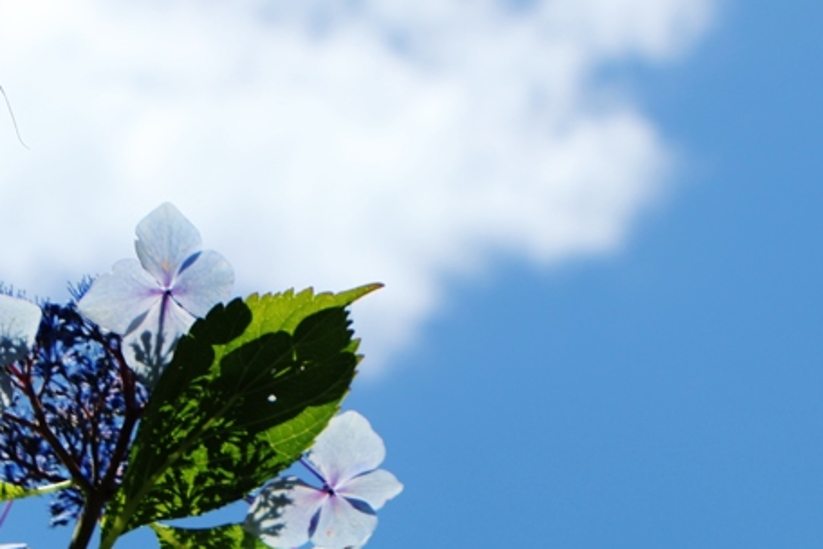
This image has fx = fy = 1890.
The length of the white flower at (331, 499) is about 4.8 centimeters.
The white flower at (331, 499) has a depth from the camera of 59.9 centimeters.
